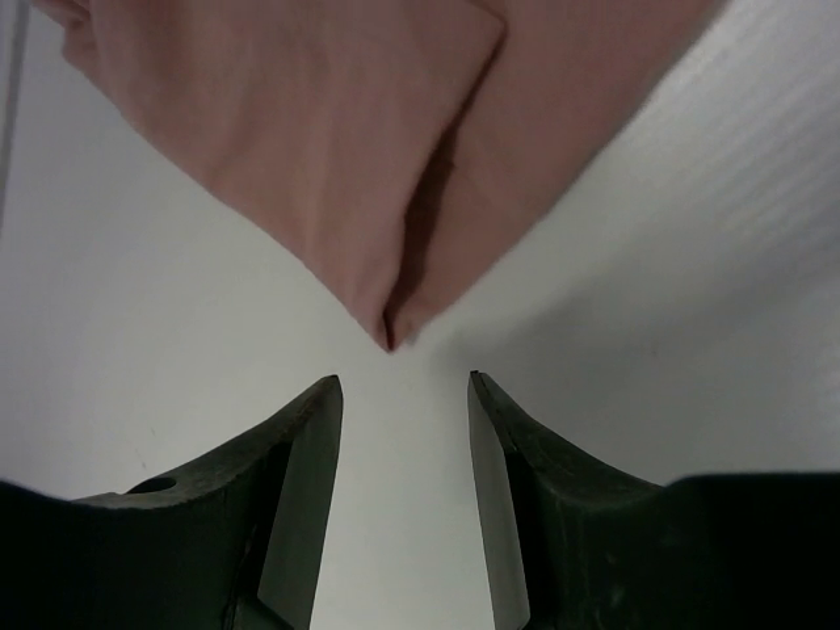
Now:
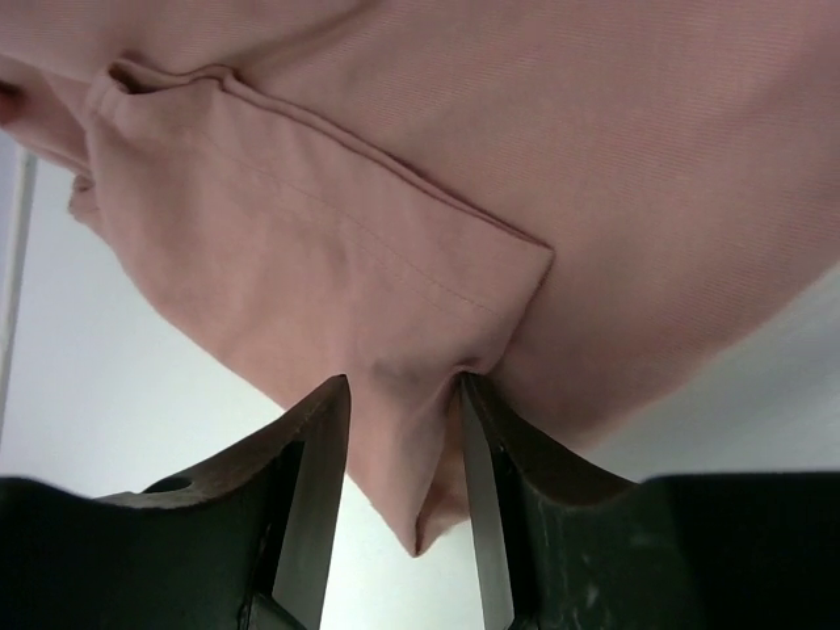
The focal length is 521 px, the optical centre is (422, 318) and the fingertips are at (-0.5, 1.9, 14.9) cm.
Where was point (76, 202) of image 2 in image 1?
[71, 43]
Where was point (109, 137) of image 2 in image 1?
out of view
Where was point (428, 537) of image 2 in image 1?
[399, 331]
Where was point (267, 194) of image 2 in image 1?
[255, 9]
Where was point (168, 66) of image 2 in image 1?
out of view
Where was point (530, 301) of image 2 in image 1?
[483, 72]
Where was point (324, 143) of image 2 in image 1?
out of view
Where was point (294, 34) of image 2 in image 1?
out of view
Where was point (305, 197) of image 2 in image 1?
[290, 5]
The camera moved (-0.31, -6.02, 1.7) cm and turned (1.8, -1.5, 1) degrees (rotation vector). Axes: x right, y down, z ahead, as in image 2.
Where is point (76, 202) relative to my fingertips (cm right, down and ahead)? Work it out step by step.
Match in image 1: (71, 43)
Lens distortion: small
With the camera's turn undone = (71, 43) rotated by (-1.8, 1.5, -1) degrees = (91, 74)
Shift in y = 74 - 202 = -128 px
Pixels from centre = 74 - 318 = -244 px
Depth = (focal length · move down - pixels from centre · move ahead) / shift = (521 · (-6.02) - (-244) · 1.7) / (-128) = (-3136.42 - (-414.8)) / (-128) = -2721.62 / (-128) = 21.3 cm
Right of the camera ≈ -14.4 cm
Down from the camera ≈ -4.8 cm
Offset = (right, down, depth) - fingertips = (-14.4, -4.8, 21.3) - (-0.5, 1.9, 14.9) = (-13.9, -6.7, 6.4) cm
If I closed now, would that point be between the fingertips? no
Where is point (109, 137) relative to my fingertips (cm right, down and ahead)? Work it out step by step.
Match in image 1: out of view, so can't triangulate
Estimated depth ≈ 16.8 cm
Right of the camera = (x - centre x) · depth / focal length = (109 - 422) · 16.8 / 521 = -10.1 cm
Down from the camera = (y - centre y) · depth / focal length = (137 - 318) · 16.8 / 521 = -5.8 cm
Offset = (right, down, depth) - fingertips = (-10.1, -5.8, 16.8) - (-0.5, 1.9, 14.9) = (-9.6, -7.7, 1.9) cm
If I closed now, would that point be between the fingertips? no
